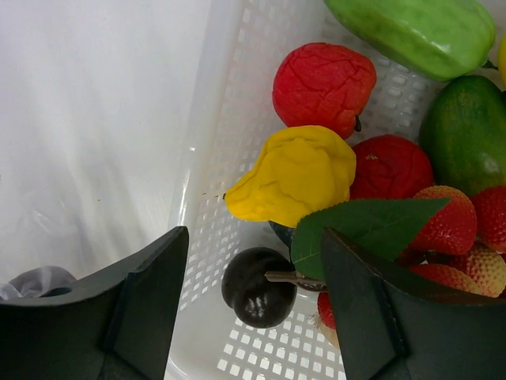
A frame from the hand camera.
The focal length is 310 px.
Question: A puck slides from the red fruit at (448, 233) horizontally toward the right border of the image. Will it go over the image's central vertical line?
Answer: no

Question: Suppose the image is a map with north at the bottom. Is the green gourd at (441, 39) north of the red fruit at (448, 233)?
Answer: no

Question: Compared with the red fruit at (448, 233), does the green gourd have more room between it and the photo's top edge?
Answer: no

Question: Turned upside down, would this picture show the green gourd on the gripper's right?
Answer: no

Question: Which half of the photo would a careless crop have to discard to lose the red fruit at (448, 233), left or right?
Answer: right

